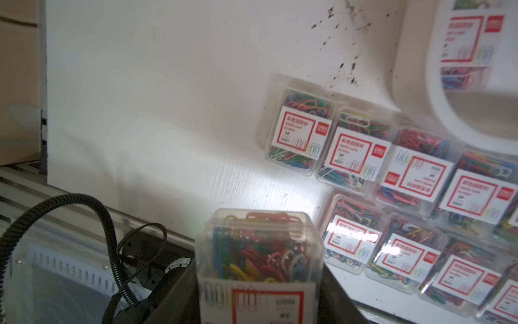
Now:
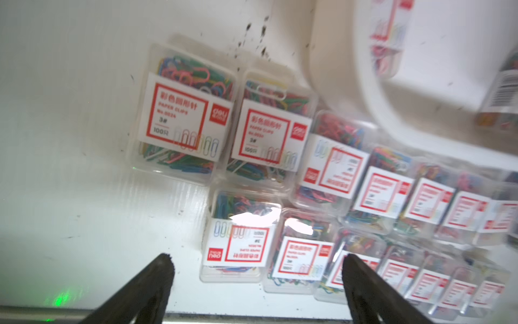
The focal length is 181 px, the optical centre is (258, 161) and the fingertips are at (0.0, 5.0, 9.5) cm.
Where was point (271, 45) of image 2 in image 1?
[359, 75]
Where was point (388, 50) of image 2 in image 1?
[474, 68]
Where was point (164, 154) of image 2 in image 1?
[282, 154]
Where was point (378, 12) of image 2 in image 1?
[460, 41]
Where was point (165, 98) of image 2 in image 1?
[289, 120]
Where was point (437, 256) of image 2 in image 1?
out of view
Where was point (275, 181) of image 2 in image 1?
[354, 187]
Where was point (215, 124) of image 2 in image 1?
[318, 135]
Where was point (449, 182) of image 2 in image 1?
out of view
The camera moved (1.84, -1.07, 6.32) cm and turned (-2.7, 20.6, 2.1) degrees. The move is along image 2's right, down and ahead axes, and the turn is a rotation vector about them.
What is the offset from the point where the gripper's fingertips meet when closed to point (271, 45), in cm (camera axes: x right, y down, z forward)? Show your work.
Same point in image 1: (359, 75)
Lens distortion: small
With the camera's turn undone = (359, 75) rotated by (2.7, -20.6, -2.1) degrees = (284, 73)
Parallax in y = 73 − 45 = 28 px
Pixels from centre = 73 − 161 = -88 px
Depth = (focal length × move down − pixels from centre × move ahead) / parallax = (181 × (-1.07) − (-88) × 6.32) / 28 = (-193.67 − (-556.16)) / 28 = 362.49 / 28 = 12.9 cm
Right of the camera ≈ 0.9 cm
Down from the camera ≈ -7.7 cm
From the fingertips = (right, down, depth) − fingertips = (0.9, -7.7, 12.9) − (0.0, 5.0, 9.5) = (0.9, -12.7, 3.4) cm
If I closed now, would that point be between the fingertips? no
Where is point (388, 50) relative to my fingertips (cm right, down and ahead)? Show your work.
Same point in image 1: (474, 68)
Lens distortion: small
With the camera's turn undone = (474, 68) rotated by (2.7, -20.6, -2.1) degrees = (360, 78)
Parallax in x = 360 − 388 = -28 px
Pixels from centre = 360 − 258 = 102 px
Depth = (focal length × move right − pixels from centre × move ahead) / parallax = (181 × 1.84 − 102 × 6.32) / (-28) = (333.04 − 644.64) / (-28) = -311.6 / (-28) = 11.1 cm
Right of the camera ≈ 8.0 cm
Down from the camera ≈ -6.4 cm
From the fingertips = (right, down, depth) − fingertips = (8.0, -6.4, 11.1) − (0.0, 5.0, 9.5) = (8.0, -11.4, 1.6) cm
If I closed now, would that point be between the fingertips? no
